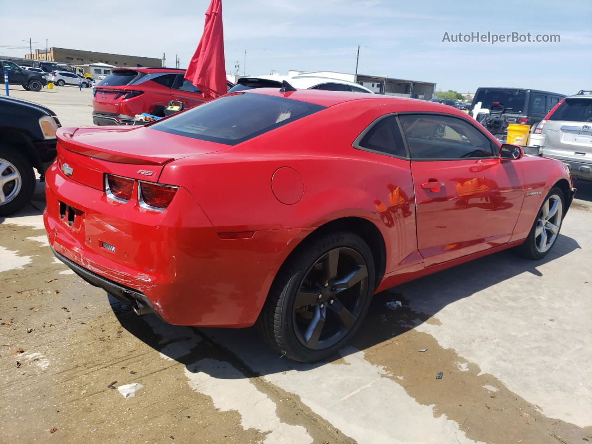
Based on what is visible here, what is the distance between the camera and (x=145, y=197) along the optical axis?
2.21 m

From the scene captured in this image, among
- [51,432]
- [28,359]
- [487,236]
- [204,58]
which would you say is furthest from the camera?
[204,58]

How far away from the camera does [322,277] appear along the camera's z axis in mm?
2723

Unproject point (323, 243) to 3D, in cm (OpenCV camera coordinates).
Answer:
(14, 11, 258)

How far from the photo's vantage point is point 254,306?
241 cm

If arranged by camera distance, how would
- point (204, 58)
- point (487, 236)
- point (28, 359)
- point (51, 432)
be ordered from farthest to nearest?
point (204, 58)
point (487, 236)
point (28, 359)
point (51, 432)

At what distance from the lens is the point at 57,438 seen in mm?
2084

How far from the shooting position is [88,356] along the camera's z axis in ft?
8.80

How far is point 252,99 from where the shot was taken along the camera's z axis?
323cm

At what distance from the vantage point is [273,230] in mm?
2311

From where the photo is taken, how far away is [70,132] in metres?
3.02

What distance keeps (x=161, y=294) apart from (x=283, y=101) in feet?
4.91

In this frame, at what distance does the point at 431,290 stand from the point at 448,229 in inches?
32.0

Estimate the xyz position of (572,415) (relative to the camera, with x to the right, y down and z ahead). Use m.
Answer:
(1.44, 1.01, 2.51)

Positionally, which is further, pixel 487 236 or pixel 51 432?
pixel 487 236

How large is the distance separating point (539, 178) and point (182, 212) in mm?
3496

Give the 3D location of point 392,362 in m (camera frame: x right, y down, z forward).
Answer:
(0.58, 0.84, 2.88)

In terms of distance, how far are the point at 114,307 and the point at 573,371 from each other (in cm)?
294

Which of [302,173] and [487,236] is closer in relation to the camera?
[302,173]

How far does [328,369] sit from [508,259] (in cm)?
296

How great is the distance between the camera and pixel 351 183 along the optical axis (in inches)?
106

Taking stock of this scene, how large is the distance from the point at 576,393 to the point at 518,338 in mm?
606

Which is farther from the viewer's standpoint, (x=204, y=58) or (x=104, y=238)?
(x=204, y=58)
